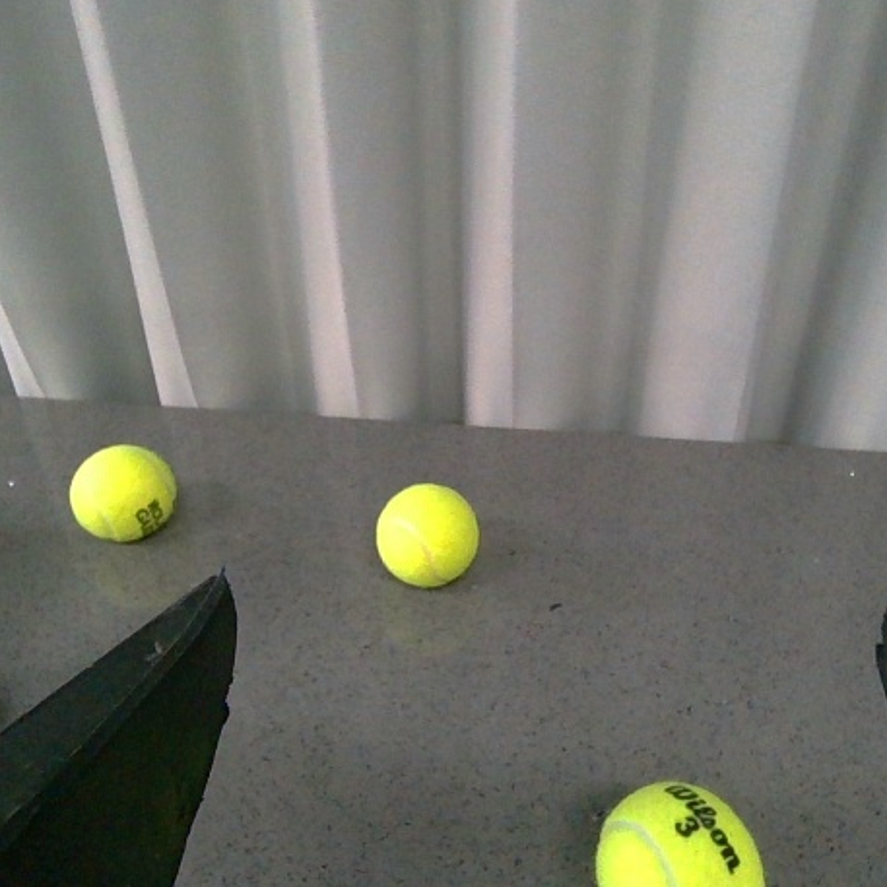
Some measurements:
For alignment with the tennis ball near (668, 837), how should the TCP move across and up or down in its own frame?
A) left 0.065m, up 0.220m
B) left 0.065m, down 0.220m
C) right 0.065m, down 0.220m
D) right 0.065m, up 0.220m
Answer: C
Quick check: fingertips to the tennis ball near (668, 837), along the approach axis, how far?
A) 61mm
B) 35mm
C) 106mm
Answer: C
